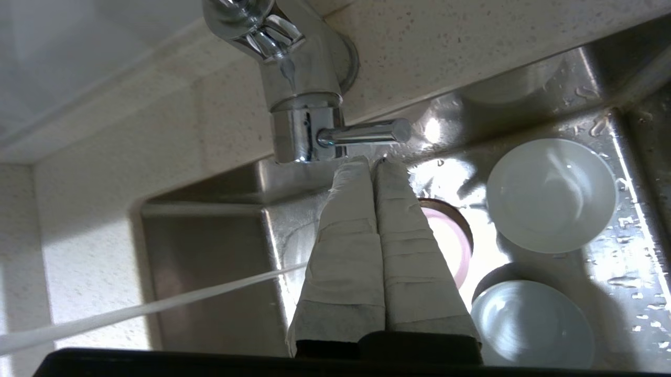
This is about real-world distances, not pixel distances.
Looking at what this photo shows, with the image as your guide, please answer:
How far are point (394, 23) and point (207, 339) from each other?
39.4 cm

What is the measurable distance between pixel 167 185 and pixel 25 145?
0.227 m

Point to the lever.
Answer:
(366, 132)

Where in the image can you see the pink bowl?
(454,246)

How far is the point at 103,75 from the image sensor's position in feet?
1.059

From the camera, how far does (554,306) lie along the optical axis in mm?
379

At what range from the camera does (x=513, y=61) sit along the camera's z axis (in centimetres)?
22.4

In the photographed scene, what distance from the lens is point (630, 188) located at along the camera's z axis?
13.88 inches

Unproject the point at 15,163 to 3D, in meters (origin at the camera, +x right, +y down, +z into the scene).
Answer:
(-0.433, -0.035, 0.448)

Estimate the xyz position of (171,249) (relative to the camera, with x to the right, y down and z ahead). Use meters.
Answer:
(-0.194, 0.070, 0.391)

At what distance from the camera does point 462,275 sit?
425mm

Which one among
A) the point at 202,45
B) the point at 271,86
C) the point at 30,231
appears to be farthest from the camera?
the point at 30,231

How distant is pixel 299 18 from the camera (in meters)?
0.197

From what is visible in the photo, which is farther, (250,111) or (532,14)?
(250,111)

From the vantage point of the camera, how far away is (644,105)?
0.313 metres

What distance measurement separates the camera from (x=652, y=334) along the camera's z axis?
34.6 centimetres

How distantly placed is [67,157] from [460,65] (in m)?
0.476

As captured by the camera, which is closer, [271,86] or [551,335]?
[271,86]

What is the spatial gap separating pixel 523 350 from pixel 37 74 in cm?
58.4
